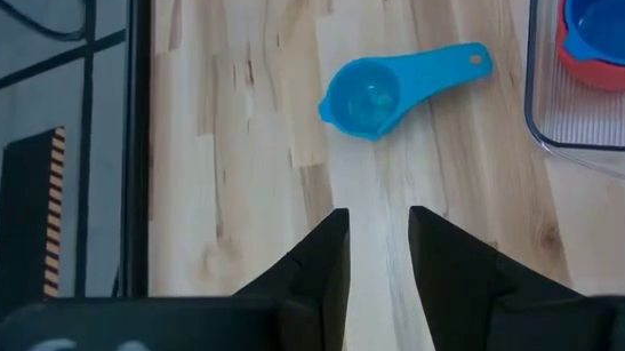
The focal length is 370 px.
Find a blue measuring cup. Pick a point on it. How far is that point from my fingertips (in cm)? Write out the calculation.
Where the fingertips would meet: at (378, 224), depth ≈ 11.0 cm
Blue measuring cup: at (379, 86), depth ≈ 31.4 cm
Ahead = object depth - fingertip depth = 31.4 - 11.0 = 20.4 cm
Right of the fingertips ≈ 2.1 cm
Down from the fingertips ≈ -8.1 cm
Total distance = √(ahead² + right² + down²) = √(20.4² + 2.1² + (-8.1)²) = 22.0 cm
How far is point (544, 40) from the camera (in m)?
0.290
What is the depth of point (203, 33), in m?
0.431
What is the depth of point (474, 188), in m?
0.292
